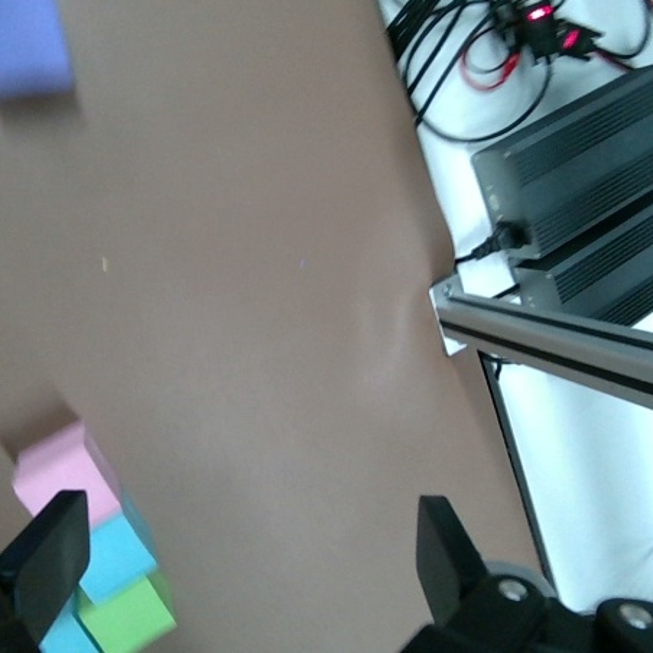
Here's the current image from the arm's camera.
Along the tool axis, the purple cube sits beyond the tool tip by 22.6 centimetres.
The left/right displacement of the purple cube relative to the tool tip is 17.4 centimetres left.
